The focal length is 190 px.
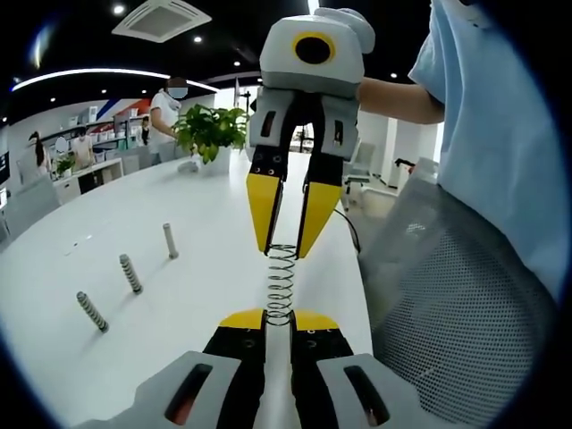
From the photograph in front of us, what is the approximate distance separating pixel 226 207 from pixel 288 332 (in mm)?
357

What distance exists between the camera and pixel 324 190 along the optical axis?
0.11m

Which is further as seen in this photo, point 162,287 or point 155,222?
point 155,222

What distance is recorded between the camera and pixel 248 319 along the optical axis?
0.290 feet

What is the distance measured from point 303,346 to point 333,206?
78mm

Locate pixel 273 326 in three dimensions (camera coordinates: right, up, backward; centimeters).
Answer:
(-0.9, -11.3, -18.3)

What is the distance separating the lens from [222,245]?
0.31 metres

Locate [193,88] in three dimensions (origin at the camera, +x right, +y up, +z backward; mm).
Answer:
(-2917, 4464, -4581)

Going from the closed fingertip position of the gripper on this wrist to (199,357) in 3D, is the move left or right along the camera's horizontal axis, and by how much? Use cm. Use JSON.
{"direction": "left", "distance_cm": 3.4}

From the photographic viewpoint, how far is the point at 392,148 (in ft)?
12.51

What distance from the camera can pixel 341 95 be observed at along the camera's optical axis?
0.396ft

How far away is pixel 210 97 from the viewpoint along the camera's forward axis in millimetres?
4894

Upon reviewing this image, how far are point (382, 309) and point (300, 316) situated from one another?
0.18 m

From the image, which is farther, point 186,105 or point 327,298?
point 186,105

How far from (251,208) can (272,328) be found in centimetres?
14.0

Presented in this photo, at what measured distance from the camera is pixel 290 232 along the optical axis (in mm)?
369

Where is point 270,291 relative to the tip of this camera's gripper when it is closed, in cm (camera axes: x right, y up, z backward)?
(-1.8, -3.0, -11.4)

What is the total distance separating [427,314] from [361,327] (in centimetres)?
8.0

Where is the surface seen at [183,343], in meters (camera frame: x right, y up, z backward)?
(-0.100, -0.124, -0.146)

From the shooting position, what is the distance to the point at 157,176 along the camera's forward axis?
788mm

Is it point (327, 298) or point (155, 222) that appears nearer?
point (327, 298)

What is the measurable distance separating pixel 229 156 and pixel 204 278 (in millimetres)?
701

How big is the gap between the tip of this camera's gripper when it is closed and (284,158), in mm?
101

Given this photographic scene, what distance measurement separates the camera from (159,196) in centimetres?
53.0

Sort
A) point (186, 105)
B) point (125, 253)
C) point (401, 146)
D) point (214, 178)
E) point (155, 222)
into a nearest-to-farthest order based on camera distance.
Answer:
point (125, 253) < point (155, 222) < point (214, 178) < point (401, 146) < point (186, 105)

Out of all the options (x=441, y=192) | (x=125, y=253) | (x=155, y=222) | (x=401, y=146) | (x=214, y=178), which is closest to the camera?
(x=441, y=192)

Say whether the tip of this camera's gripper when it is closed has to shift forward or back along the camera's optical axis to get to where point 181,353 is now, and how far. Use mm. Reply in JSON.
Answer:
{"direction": "forward", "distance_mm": 19}
